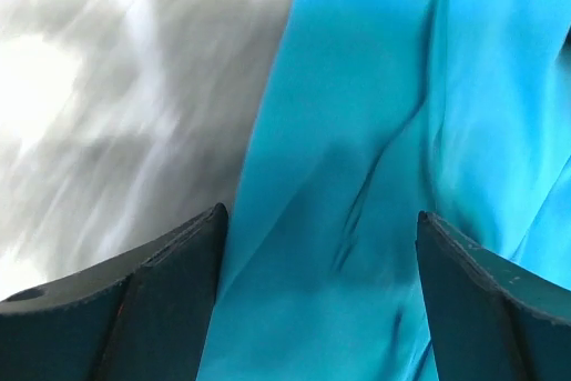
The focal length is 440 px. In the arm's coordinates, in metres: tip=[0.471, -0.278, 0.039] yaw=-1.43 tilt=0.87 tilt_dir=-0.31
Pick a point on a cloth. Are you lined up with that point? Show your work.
Cloth: pixel (424, 91)
Spot straight below the gripper: (307, 212)
Error right in the image ~ 0.046 m
Error up in the image ~ 0.044 m
Image right, in the arm's axes = (cos(yaw), sin(yaw)) = (cos(-1.43), sin(-1.43)) = (0.140, -0.990)
Image up, in the arm's axes = (-sin(yaw), cos(yaw)) = (0.990, 0.140)
Move = error right * image right + error up * image up = 0.046 * (0.140, -0.990) + 0.044 * (0.990, 0.140) = (0.050, -0.039) m
Goal = tip + move = (0.471, -0.278) + (0.050, -0.039) = (0.521, -0.317) m
Distance to move = sqrt(0.050**2 + (-0.039)**2) = 0.063 m
Lined up (within 0.02 m)? 0.063 >= 0.02, so no
